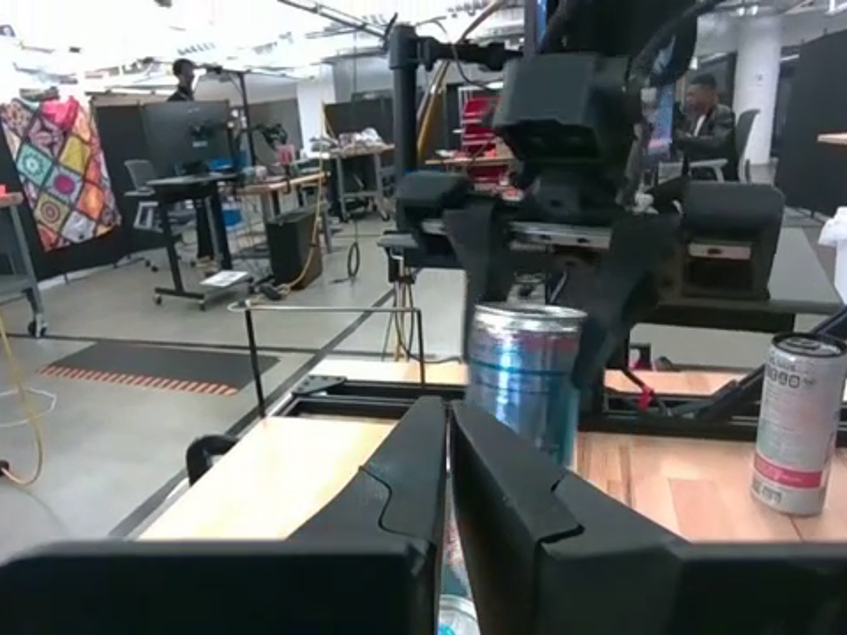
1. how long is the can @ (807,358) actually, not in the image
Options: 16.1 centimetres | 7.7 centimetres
16.1 centimetres
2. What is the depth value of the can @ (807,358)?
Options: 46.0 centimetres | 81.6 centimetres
46.0 centimetres
